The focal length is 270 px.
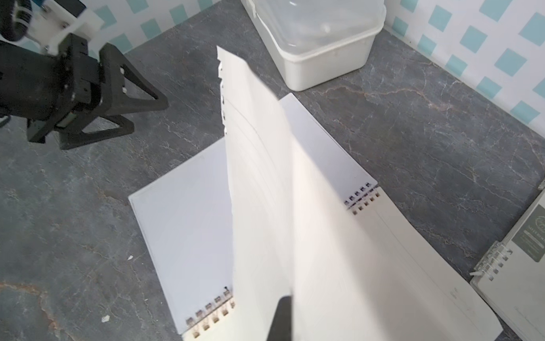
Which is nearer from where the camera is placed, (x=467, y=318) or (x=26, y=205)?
(x=467, y=318)

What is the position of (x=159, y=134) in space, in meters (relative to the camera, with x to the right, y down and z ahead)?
(-0.160, -0.048, 0.399)

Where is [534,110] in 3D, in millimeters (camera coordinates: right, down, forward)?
(389, -83, 362)

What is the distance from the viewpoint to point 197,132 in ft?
1.298

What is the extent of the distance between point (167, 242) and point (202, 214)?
4.8cm

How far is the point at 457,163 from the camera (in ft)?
1.115

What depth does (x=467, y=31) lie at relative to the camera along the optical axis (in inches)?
14.97

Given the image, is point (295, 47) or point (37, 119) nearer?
point (37, 119)

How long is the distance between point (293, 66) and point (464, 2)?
26.9 cm

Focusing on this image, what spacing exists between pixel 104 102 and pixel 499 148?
0.476 meters

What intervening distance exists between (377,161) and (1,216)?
0.486 metres

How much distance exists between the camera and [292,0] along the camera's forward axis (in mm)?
299

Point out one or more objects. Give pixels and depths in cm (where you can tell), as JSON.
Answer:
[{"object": "coil", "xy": [215, 314], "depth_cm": 29.2}, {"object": "page", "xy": [262, 183]}, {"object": "open notebook", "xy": [185, 233], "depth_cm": 33.3}]

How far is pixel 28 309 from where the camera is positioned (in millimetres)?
314

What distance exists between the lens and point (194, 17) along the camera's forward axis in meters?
0.507

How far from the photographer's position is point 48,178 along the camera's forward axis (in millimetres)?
384

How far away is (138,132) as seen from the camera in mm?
404

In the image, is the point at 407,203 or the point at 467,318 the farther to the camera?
the point at 407,203
